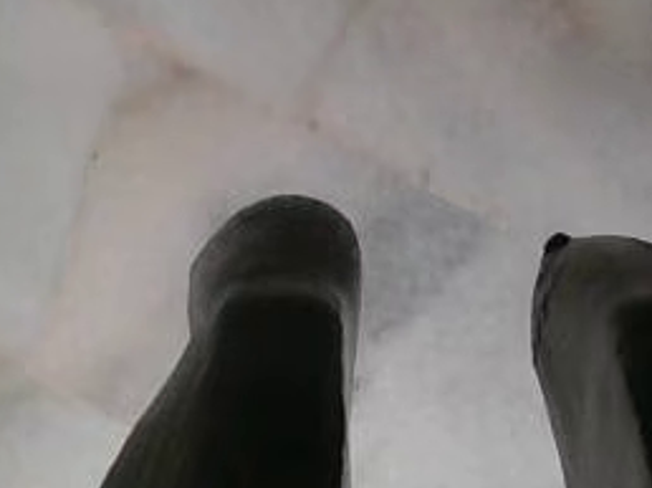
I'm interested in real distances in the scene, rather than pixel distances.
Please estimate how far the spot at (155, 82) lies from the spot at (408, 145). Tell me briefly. Looks like 17.0 cm.
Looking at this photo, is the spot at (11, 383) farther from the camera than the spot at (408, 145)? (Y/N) Y
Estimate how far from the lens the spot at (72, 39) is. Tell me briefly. 67.3 cm.
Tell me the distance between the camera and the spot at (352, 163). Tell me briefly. Maybe 65.1 cm.
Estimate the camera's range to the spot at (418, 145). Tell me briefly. Close to 64.0 cm.
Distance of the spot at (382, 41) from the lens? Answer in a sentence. I'd say 63.0 cm.
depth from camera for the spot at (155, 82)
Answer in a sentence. Its depth is about 66.7 cm.
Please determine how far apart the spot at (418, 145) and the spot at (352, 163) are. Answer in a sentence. The distance is about 4.3 cm.
